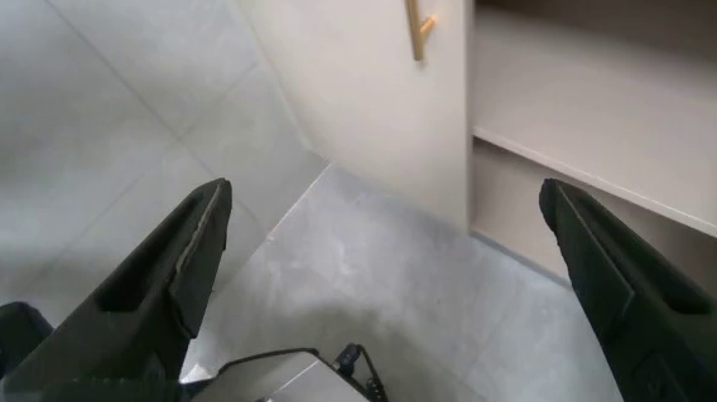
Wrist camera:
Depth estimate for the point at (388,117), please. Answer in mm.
Roughly 632 mm

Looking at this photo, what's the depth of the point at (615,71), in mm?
Roughly 554 mm

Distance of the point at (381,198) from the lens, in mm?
Roughly 1029 mm

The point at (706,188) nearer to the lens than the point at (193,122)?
Yes

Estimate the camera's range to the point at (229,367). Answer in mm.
Roughly 676 mm

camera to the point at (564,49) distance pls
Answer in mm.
Roughly 591 mm

